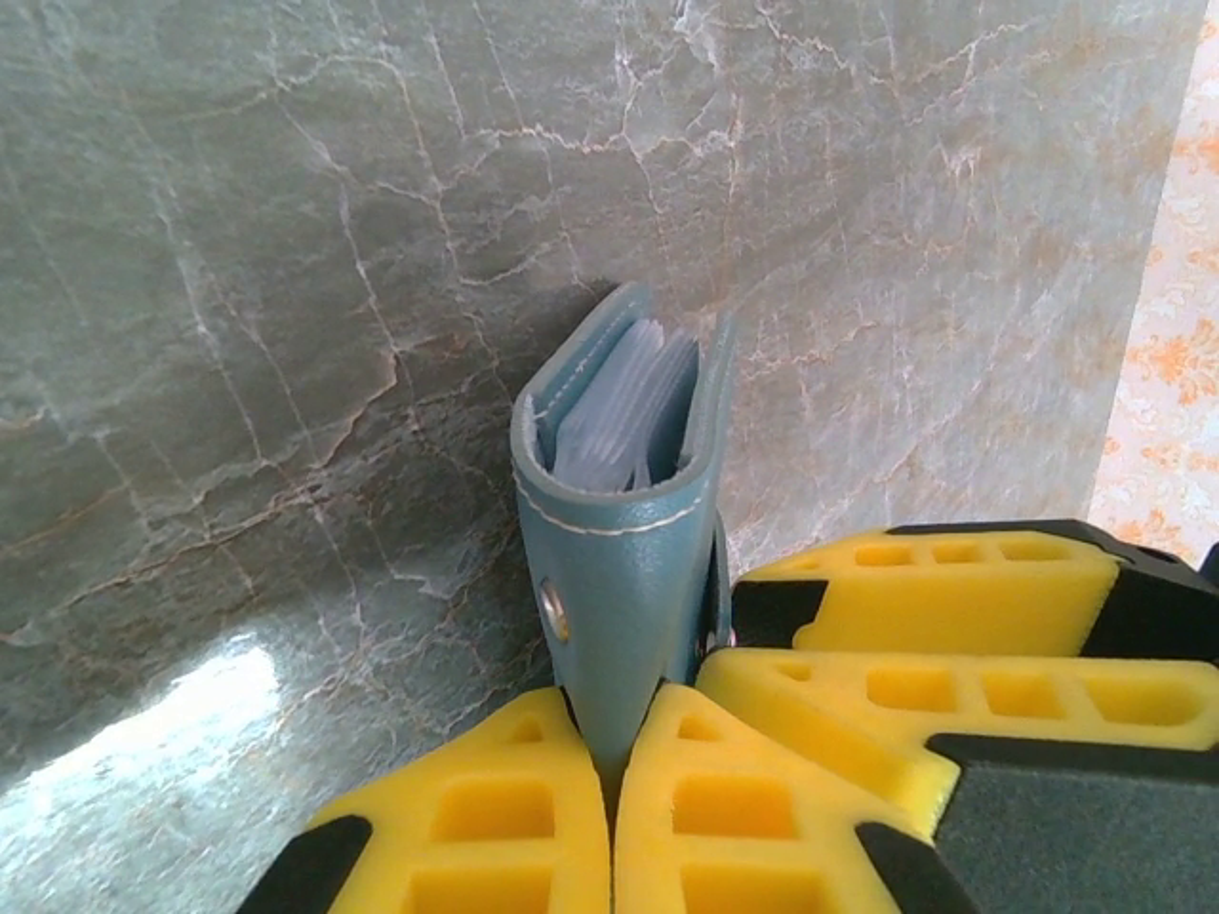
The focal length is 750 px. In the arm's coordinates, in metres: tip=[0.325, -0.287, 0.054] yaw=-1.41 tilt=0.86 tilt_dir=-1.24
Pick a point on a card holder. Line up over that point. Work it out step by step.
Card holder: at (619, 570)
Where the gripper would land: (420, 625)
Error right in the picture ≈ -0.007 m (as if seen from straight overhead; perspective puts the point's pixel right of the landing spot)
Error up in the picture ≈ 0.030 m
Picture right, in the arm's axes = (cos(yaw), sin(yaw)) = (cos(-1.41), sin(-1.41)) = (0.160, -0.987)
Picture up, in the arm's axes = (-sin(yaw), cos(yaw)) = (0.987, 0.160)
Move = error right × picture right + error up × picture up = -0.007 × (0.160, -0.987) + 0.030 × (0.987, 0.160) = (0.028, 0.012) m
Goal = tip + move = (0.325, -0.287) + (0.028, 0.012) = (0.353, -0.275) m
Length of the move = √(0.028² + 0.012²) = 0.030 m
Lined up before moving (within 0.02 m)? 0.030 ≥ 0.02, so no
